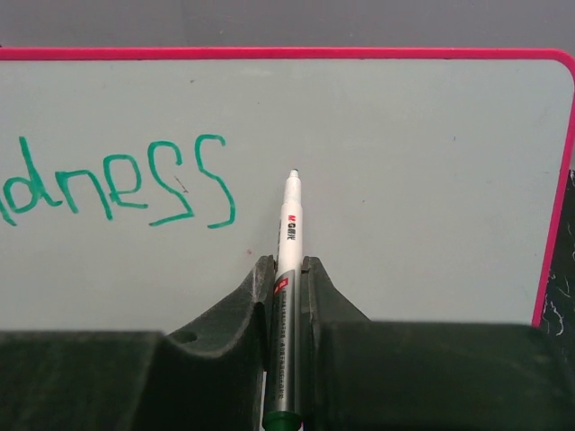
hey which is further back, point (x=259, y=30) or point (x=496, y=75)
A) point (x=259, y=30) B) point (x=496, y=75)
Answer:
A)
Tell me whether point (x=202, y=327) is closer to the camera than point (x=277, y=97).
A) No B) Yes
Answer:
B)
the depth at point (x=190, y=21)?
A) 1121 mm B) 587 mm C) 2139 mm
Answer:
B)
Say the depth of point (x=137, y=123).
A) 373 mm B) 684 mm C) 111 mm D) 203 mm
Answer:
D)
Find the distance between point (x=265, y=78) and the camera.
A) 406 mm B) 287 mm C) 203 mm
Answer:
C)
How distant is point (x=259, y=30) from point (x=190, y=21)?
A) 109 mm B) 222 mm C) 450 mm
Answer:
A)
